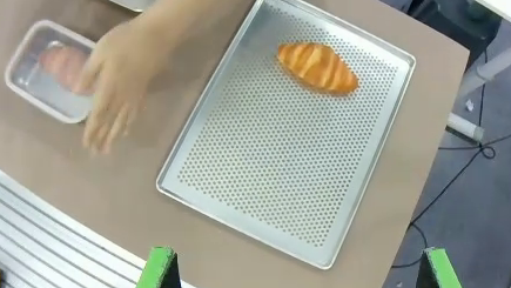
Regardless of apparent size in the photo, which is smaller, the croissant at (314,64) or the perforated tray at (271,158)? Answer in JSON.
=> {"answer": "croissant"}
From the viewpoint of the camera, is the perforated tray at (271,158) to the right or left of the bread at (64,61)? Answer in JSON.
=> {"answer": "right"}
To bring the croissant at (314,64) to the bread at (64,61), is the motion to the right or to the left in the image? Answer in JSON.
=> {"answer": "left"}
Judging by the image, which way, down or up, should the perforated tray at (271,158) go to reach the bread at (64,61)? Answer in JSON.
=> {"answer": "up"}
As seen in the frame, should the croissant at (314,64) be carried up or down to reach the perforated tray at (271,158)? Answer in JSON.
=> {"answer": "down"}
